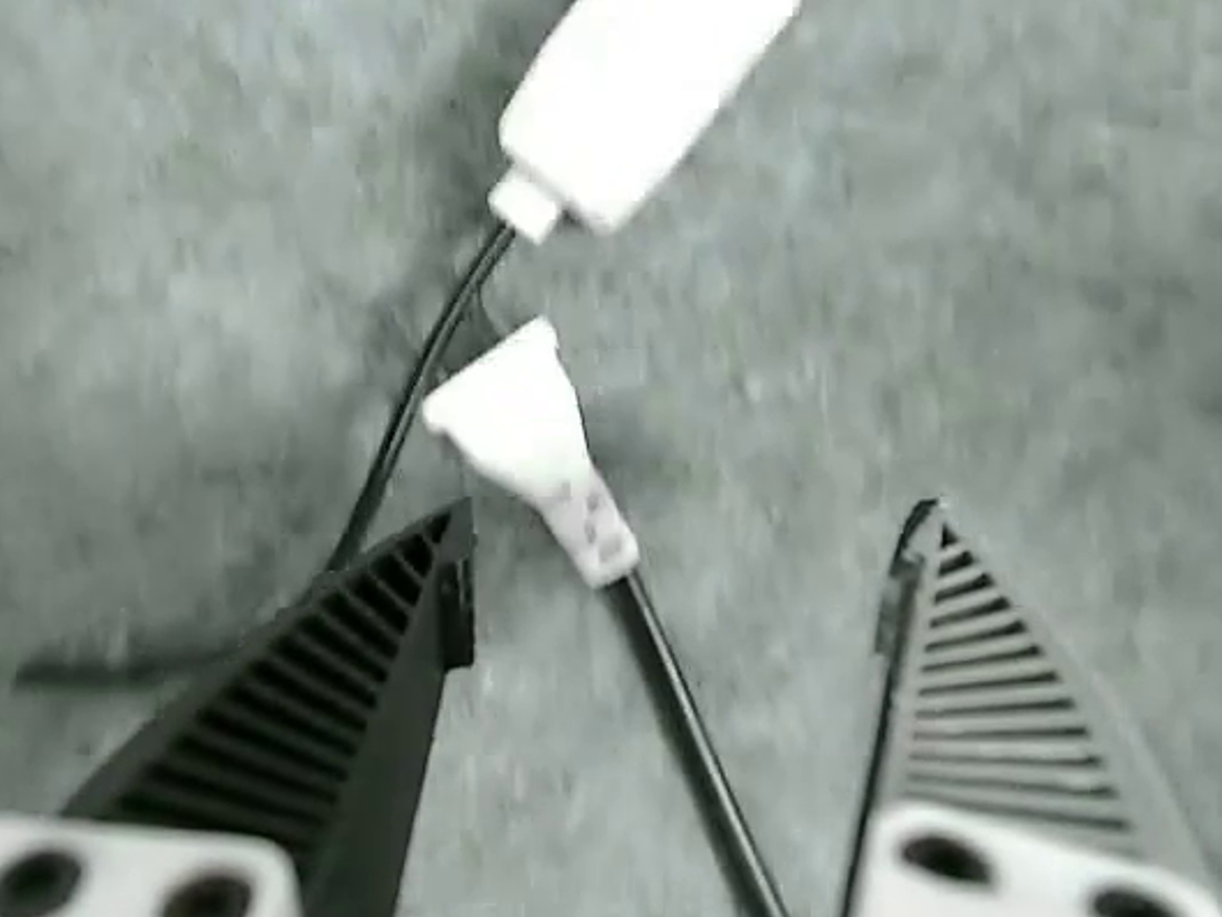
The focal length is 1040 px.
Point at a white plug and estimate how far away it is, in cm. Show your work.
Location: (511, 409)
Edges: (478, 361), (629, 571)
Size in pixels = √((629 - 478)² + (571 - 361)²) = 259 px
True size ≈ 4.2 cm
Depth = focal length × true size / size in pixels = 1040 × 4.2 / 259 = 16.9 cm
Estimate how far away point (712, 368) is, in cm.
16.7
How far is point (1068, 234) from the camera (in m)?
0.156
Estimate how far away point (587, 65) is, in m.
0.142
